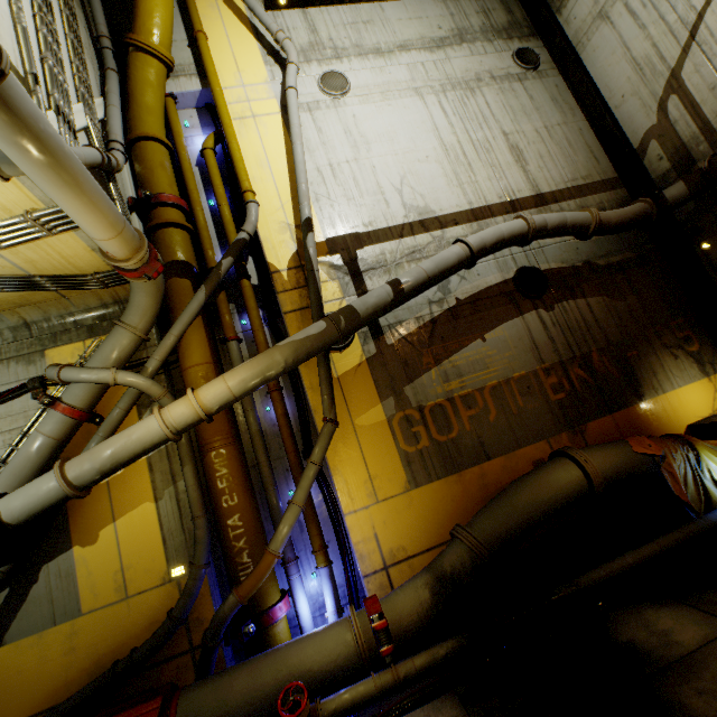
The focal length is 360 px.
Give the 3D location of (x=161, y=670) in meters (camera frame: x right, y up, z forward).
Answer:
(-3.04, -4.82, 5.54)

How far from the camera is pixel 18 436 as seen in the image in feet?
19.9

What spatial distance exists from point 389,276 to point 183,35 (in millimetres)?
8001

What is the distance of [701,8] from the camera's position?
7203 mm

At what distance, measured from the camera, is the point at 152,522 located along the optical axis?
6.04 meters

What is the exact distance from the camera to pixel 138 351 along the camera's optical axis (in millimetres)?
6738

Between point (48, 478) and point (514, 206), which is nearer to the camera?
point (48, 478)

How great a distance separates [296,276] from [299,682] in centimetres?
653

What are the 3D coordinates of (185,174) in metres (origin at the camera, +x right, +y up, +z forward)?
(-3.81, 4.05, 7.89)

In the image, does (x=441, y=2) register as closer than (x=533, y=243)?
No

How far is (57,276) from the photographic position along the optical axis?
5758 mm

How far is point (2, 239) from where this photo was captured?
15.3ft

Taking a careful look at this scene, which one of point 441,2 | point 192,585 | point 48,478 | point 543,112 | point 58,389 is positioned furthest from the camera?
point 441,2

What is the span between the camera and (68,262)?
5.64 metres

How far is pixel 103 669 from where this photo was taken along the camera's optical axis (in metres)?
5.45

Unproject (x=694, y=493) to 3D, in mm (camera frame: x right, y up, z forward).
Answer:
(5744, -2311, 6137)

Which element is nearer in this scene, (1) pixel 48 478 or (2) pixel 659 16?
(1) pixel 48 478

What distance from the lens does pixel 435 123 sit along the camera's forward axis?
9.12 metres

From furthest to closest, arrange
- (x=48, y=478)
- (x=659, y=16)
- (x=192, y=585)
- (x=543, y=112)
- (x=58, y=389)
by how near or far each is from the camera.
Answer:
(x=543, y=112)
(x=659, y=16)
(x=58, y=389)
(x=192, y=585)
(x=48, y=478)

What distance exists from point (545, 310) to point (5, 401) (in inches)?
420

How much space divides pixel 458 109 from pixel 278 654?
39.5 feet

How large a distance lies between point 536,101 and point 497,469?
983cm

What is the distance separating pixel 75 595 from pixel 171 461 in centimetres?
235
